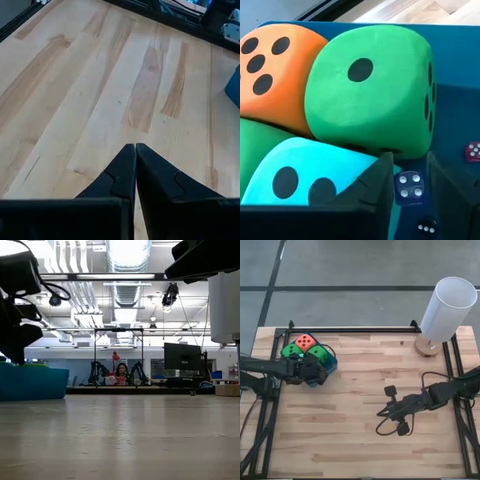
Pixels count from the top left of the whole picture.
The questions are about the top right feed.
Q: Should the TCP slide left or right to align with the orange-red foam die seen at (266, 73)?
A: left
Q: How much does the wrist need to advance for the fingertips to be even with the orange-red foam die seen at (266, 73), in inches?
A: about 2.3in
